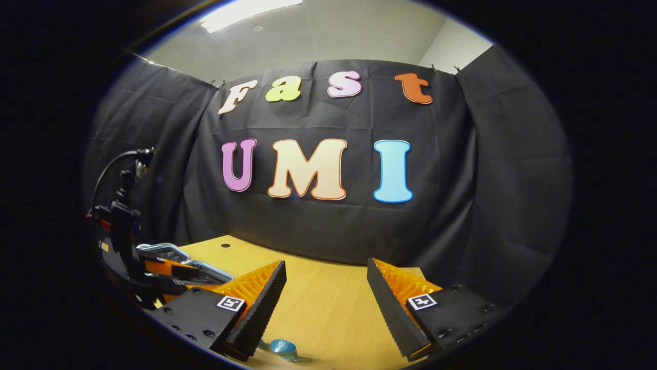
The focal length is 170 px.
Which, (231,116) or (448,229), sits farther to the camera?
(231,116)

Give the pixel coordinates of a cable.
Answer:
[105, 169]

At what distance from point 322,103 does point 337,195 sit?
0.565 metres

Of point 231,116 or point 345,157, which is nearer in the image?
point 345,157

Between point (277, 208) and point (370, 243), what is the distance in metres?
0.482

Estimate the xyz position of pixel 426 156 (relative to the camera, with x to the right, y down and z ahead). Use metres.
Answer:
(0.450, -0.171, 0.651)

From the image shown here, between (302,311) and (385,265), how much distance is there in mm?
445

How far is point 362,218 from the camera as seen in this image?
2.314ft

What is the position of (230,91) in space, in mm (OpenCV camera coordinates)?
(-776, -883, 902)

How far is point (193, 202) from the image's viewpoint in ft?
2.856

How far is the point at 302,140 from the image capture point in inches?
30.33

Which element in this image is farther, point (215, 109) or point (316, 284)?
point (215, 109)

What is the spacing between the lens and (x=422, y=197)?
2.139 ft

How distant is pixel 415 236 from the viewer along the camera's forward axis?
66.5 cm

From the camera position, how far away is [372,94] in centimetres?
72.3

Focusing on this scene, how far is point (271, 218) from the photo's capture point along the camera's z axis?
779 millimetres

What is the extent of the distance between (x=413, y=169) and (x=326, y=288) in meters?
0.667

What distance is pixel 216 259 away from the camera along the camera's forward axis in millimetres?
566
